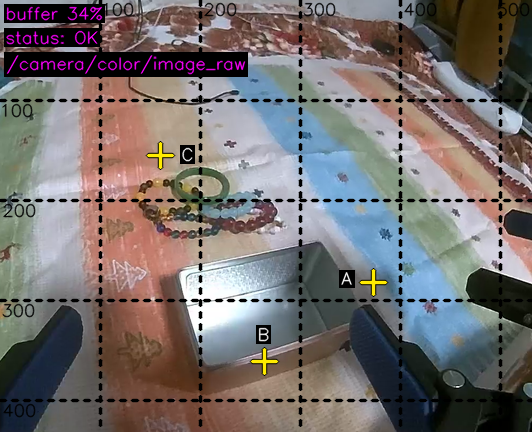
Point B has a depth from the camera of 0.23 meters.
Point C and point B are 0.34 meters apart.
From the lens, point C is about 0.46 meters away.
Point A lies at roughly 0.37 meters from the camera.
